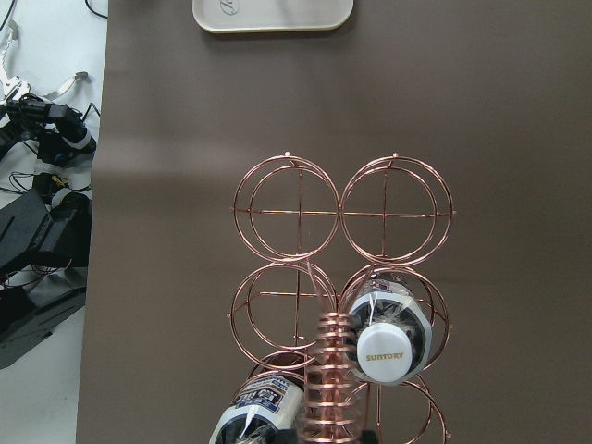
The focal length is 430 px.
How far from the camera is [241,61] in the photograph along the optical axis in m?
0.596

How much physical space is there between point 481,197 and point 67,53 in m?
0.705

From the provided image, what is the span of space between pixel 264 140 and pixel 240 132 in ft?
0.117

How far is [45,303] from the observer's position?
0.580 metres

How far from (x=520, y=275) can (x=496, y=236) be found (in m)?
0.057

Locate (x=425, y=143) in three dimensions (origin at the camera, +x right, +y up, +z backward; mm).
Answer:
(169, 106, -564)

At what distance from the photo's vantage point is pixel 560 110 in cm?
54.5

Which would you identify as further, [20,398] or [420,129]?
[20,398]

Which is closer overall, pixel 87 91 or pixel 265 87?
pixel 265 87

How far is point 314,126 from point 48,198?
450 millimetres

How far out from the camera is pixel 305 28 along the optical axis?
58.0cm

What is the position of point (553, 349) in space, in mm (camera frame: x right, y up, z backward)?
(324, -157, -540)

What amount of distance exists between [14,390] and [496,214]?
0.816m

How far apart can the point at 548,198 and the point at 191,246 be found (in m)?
0.474

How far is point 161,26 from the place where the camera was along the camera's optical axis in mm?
610

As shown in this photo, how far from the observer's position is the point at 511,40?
55.4 cm

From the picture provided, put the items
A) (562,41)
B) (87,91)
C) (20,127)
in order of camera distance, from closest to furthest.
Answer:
(562,41)
(20,127)
(87,91)

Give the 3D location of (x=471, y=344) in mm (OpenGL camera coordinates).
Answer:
(224, -154, -552)

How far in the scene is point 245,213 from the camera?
23.31 inches

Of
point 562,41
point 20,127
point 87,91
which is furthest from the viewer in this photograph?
point 87,91

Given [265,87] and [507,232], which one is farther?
[265,87]

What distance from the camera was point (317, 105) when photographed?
0.582 metres

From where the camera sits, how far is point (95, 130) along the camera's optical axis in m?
0.715
